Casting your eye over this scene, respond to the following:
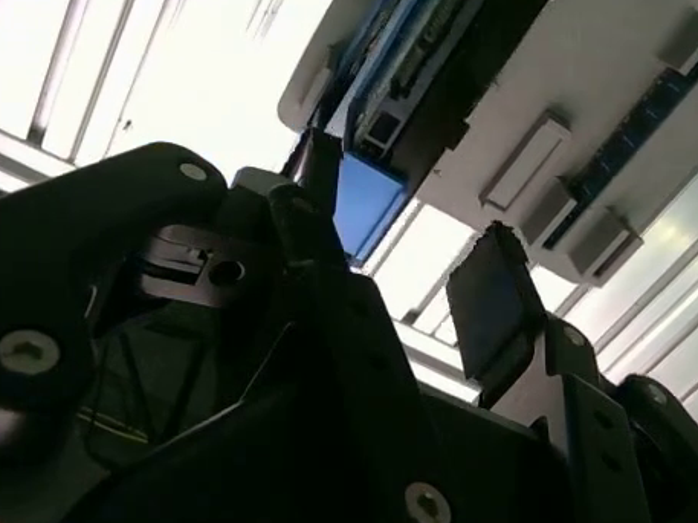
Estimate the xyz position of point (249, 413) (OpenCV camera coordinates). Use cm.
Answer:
(-1.2, 1.9, 7.6)

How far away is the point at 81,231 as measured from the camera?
0.080 meters

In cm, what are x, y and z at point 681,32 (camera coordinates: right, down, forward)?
(15.8, -10.9, 27.9)

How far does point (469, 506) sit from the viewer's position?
0.216 feet

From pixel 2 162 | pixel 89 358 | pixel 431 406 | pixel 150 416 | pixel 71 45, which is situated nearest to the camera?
pixel 89 358

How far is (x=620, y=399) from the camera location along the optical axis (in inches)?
4.45

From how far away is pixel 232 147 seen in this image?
0.328 m

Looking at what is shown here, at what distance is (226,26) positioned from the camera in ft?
0.964

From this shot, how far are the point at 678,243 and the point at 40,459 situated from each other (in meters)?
0.367

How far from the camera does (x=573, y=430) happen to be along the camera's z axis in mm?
87

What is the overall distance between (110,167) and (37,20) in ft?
0.830

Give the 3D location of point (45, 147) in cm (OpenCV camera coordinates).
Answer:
(-16.5, -6.2, 33.0)

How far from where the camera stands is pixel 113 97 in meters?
0.315

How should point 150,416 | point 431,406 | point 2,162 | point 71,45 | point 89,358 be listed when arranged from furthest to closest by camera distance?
point 150,416, point 2,162, point 71,45, point 431,406, point 89,358

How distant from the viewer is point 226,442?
0.071m

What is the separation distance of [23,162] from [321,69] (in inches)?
6.85

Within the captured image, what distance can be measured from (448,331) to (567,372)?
0.286 metres

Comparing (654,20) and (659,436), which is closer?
(659,436)

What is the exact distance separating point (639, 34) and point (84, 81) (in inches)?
10.87

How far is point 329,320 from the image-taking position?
0.082 m

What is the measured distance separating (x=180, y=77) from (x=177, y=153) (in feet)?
0.733

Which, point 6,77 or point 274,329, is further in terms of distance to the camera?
point 6,77

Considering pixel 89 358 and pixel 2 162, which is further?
pixel 2 162
